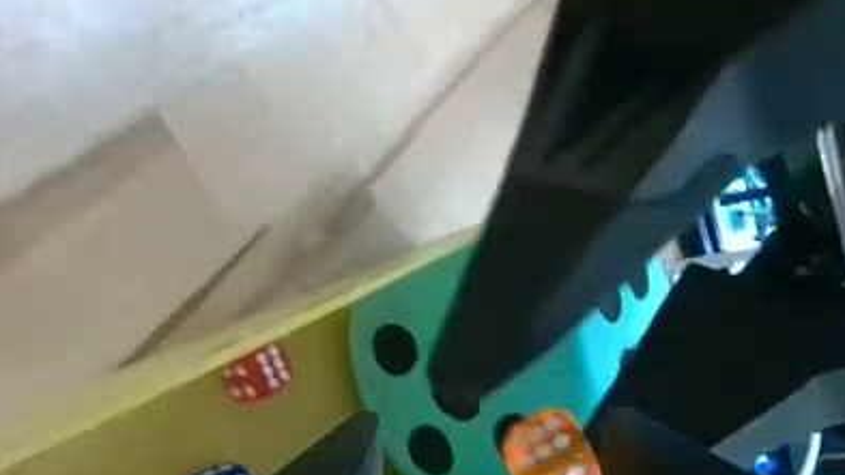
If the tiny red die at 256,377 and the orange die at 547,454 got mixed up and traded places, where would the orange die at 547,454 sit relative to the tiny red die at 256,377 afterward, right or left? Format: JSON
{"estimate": "left"}

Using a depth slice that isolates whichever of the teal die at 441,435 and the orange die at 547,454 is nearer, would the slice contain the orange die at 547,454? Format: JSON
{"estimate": "yes"}

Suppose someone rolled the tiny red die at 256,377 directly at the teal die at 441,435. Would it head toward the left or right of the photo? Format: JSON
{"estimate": "right"}

